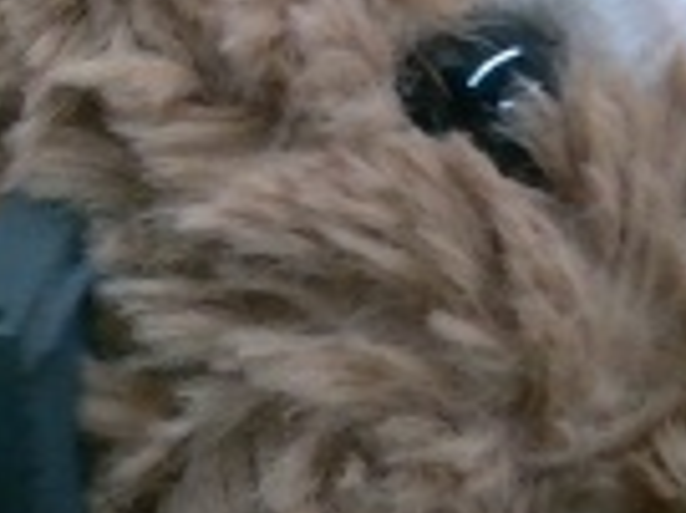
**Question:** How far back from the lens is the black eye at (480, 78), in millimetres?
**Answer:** 91

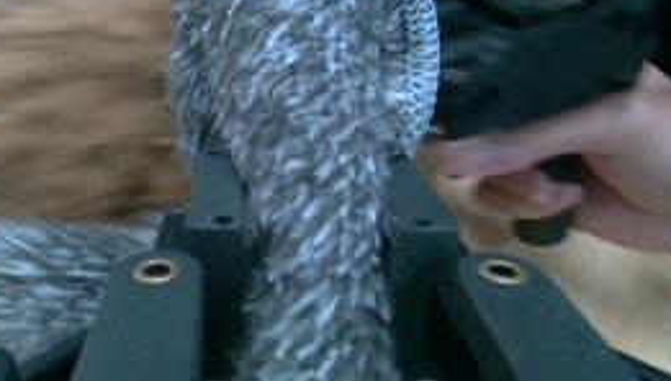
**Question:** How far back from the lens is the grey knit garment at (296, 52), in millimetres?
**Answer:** 95

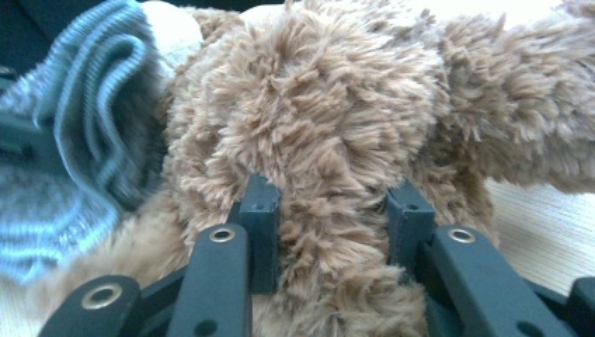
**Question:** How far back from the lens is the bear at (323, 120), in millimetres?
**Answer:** 83

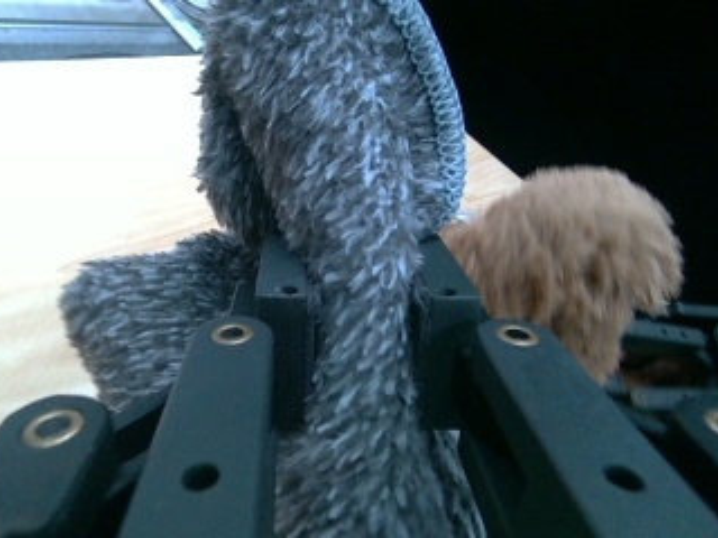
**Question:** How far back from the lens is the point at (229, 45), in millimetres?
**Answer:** 95

